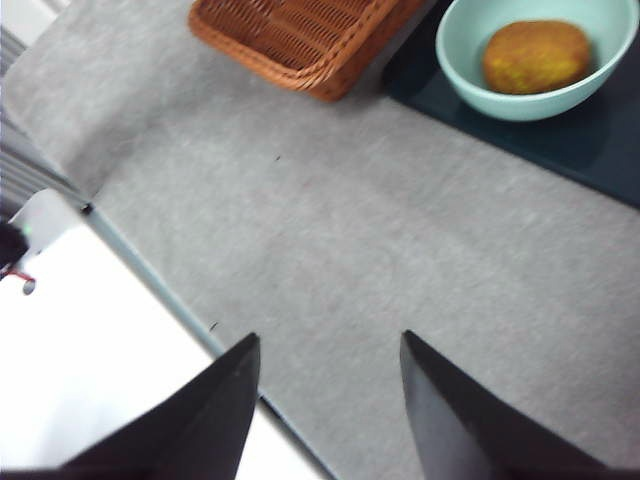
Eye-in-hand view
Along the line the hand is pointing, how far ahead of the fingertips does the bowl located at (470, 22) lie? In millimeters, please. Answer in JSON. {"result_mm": 267}
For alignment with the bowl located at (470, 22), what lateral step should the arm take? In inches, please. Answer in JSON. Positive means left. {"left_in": -4.1}
